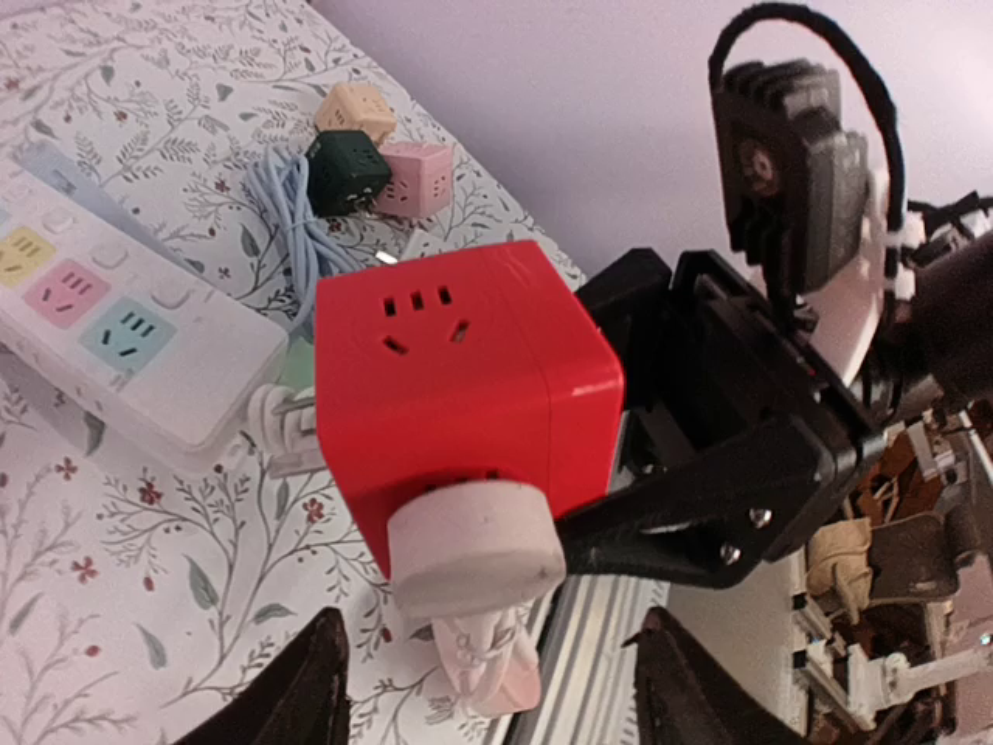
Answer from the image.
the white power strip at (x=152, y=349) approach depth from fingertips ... 10.7 centimetres
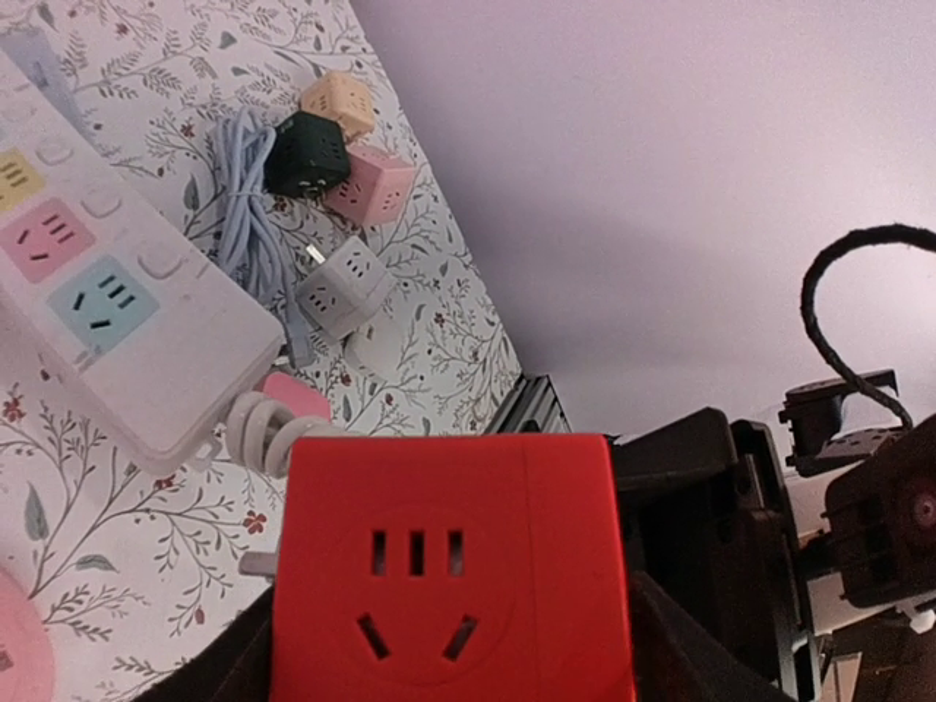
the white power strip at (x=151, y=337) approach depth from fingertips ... 8.2 centimetres
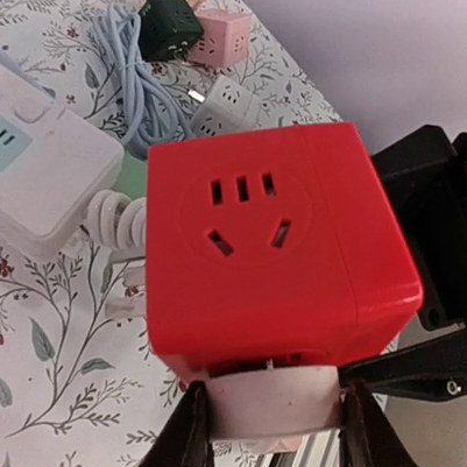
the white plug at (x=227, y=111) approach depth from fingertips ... 32.5 centimetres
